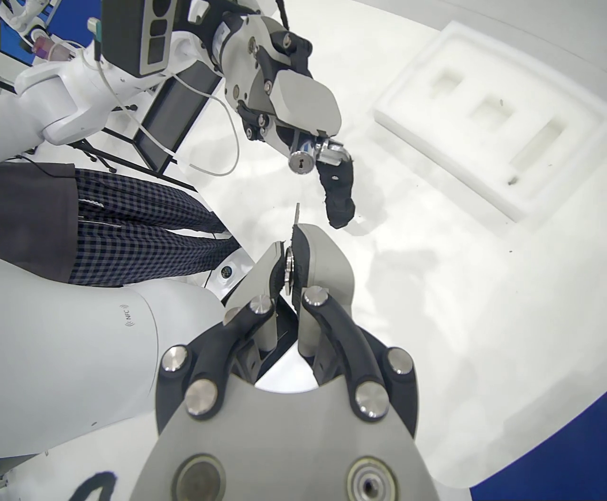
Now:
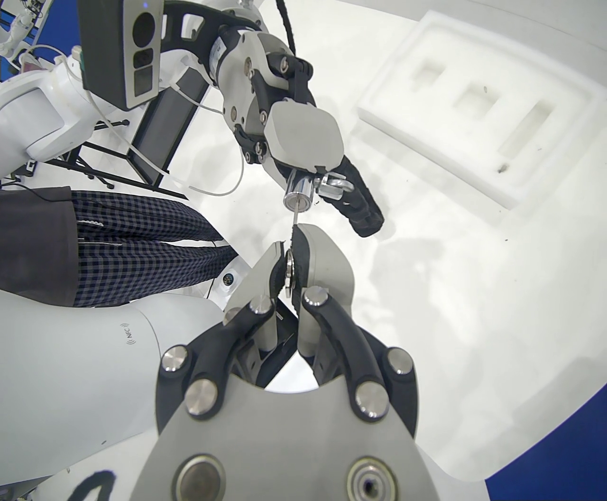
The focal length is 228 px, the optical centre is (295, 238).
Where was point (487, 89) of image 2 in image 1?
[503, 102]
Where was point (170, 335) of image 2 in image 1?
[168, 320]
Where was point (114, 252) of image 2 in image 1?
[113, 233]
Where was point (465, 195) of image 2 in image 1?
[473, 205]
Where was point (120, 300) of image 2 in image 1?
[115, 282]
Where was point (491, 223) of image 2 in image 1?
[496, 234]
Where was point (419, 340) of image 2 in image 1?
[416, 344]
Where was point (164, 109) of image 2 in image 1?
[173, 99]
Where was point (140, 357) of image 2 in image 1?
[137, 340]
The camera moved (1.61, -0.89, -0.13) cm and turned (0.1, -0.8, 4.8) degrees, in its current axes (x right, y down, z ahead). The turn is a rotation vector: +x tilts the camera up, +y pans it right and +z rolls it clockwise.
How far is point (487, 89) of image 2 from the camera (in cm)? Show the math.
Match in image 1: (503, 102)
Lens distortion: too large to triangulate
Depth by eye ~ 32.4 cm
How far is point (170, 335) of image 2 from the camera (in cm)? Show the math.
Match in image 1: (168, 320)
Lens distortion: small
With the camera's turn undone = (168, 320) rotated by (-0.1, 0.8, -4.8) degrees = (179, 330)
Disparity in x = 179 - 170 = 9 px, too small to triangulate
Depth by eye ~ 36.2 cm
